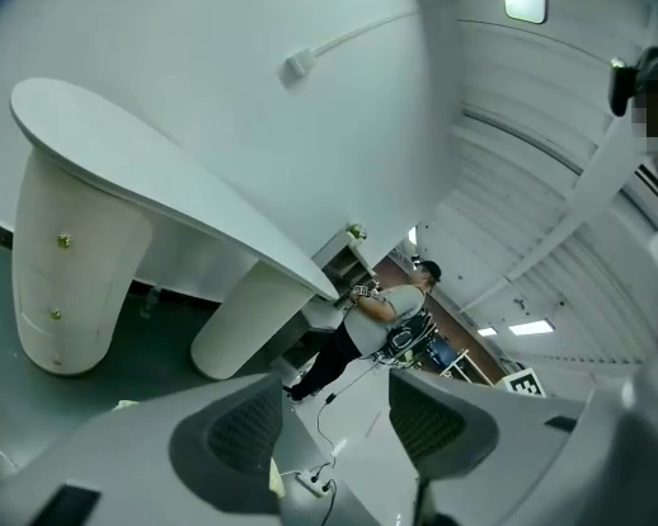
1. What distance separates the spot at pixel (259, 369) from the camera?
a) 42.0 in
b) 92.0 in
a
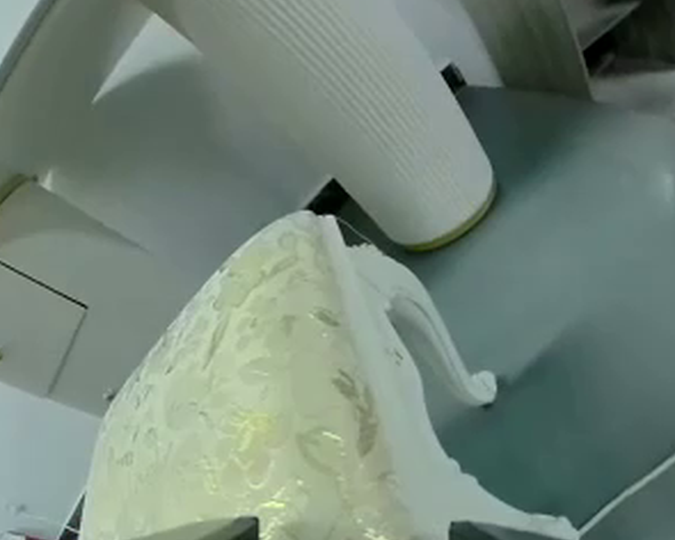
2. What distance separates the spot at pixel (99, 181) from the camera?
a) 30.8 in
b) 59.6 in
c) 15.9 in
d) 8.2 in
a
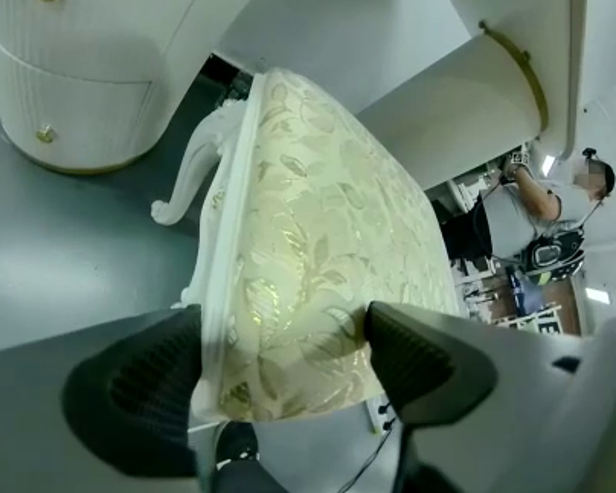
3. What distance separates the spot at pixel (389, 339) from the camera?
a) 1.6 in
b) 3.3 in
b
